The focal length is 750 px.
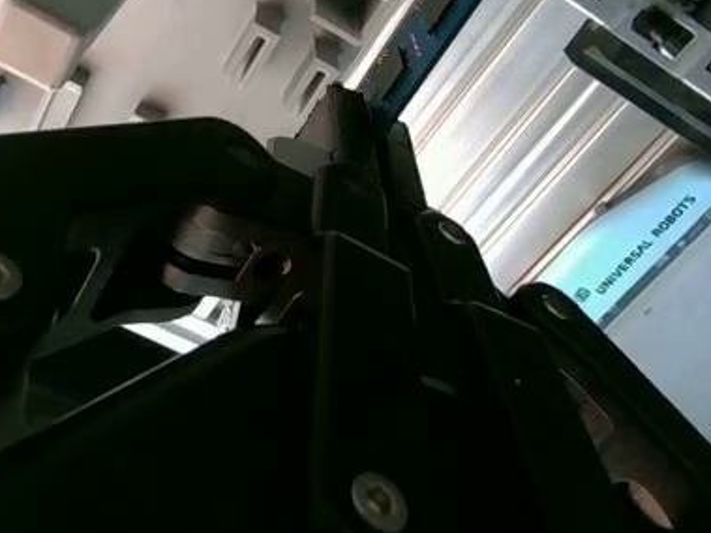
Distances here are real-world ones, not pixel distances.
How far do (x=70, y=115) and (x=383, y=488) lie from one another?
0.383m

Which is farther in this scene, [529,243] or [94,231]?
[529,243]

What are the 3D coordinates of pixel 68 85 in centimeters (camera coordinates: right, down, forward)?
(-15.5, -9.8, 38.5)

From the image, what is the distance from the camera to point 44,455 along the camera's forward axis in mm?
64

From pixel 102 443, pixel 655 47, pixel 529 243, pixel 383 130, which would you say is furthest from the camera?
pixel 529 243

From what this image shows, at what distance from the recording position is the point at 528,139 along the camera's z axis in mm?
437

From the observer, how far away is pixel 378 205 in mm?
123

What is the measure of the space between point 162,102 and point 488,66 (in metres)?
0.183

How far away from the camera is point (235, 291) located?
0.115 metres

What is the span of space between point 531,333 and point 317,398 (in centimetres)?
4.0

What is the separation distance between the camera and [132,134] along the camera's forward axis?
4.13 inches

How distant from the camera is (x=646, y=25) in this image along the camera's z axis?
0.731ft

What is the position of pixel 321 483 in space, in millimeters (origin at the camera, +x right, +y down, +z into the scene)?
(-3, 19, 69)

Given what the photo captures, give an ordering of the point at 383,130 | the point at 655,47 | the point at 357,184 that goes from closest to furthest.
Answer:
the point at 357,184, the point at 383,130, the point at 655,47

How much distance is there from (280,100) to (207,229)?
312 millimetres

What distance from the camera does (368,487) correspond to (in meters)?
0.071

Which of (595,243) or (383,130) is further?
(595,243)

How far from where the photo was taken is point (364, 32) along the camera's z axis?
352 mm

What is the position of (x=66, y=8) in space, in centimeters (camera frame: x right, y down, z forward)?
(-10.3, -9.2, 25.1)

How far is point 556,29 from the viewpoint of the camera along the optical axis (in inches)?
15.61

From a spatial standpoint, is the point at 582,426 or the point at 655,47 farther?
the point at 655,47

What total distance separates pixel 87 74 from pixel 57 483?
374 mm

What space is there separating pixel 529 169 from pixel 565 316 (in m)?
0.338
